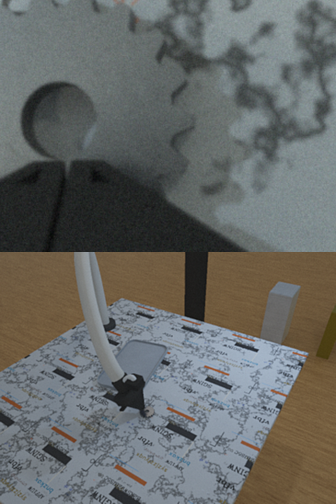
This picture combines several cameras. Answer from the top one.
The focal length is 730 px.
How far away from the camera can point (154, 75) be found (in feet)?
0.393

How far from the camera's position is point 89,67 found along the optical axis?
4.75 inches

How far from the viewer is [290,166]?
126mm

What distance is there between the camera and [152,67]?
0.393 ft

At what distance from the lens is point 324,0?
0.416 ft

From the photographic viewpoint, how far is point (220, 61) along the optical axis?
128mm

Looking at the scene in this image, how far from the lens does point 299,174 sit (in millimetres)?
126

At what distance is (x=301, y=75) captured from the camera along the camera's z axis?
12.6 cm
